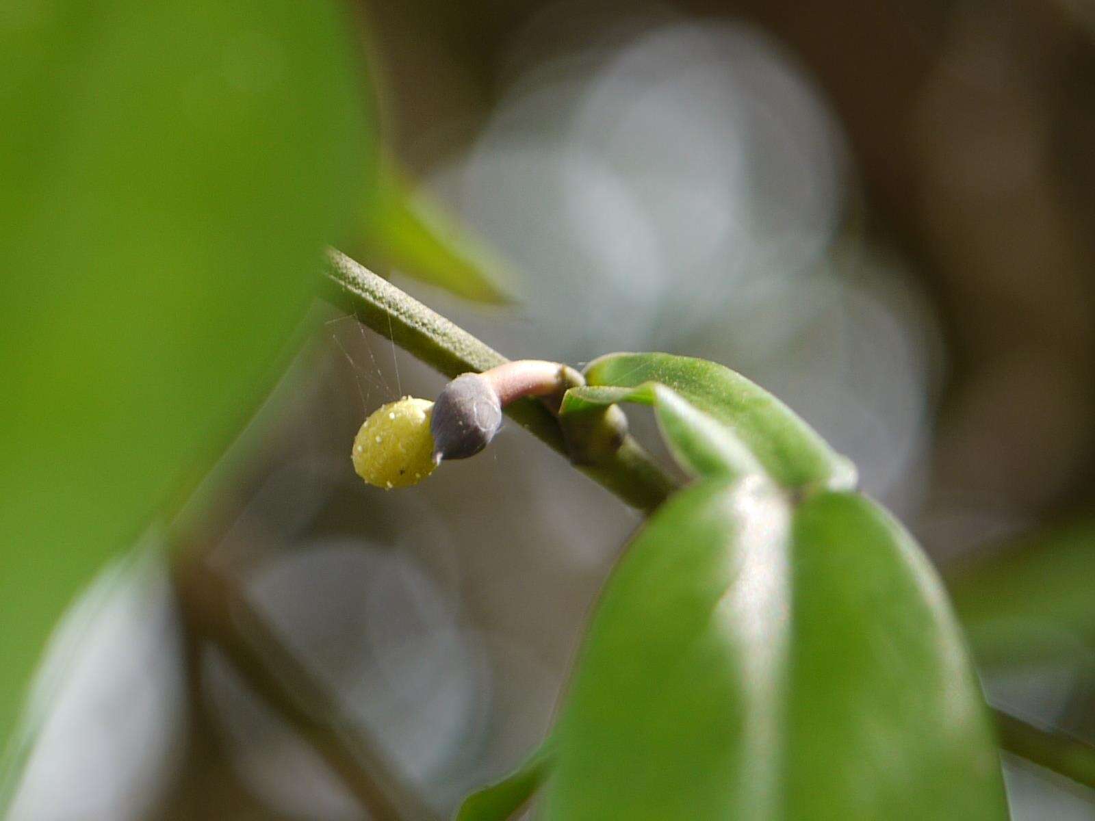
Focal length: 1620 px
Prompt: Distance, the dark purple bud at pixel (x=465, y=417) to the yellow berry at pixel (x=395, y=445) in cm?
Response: 0.9 centimeters.

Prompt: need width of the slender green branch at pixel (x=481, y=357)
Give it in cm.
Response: 0.4 centimeters.

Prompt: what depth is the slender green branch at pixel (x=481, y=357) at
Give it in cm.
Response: 14.2 centimeters.

